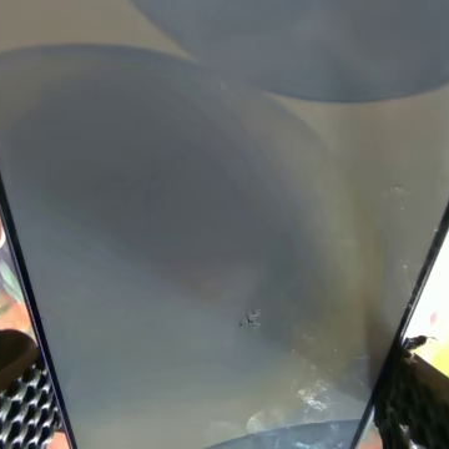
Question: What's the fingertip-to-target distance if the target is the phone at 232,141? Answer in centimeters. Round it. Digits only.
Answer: 6

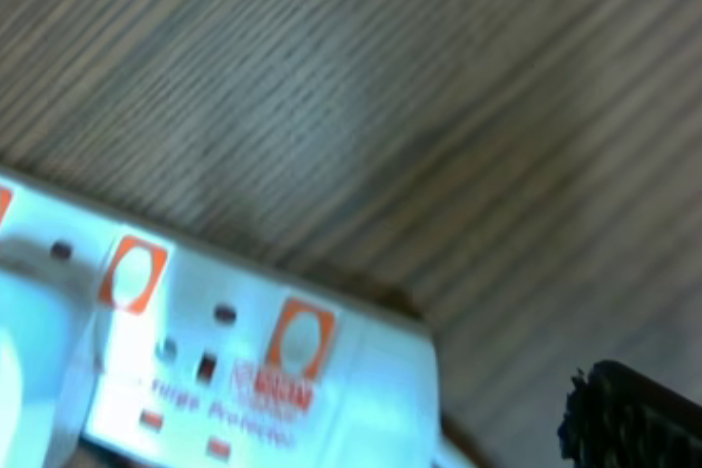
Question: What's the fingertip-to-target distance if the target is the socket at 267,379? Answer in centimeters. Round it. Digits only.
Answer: 9

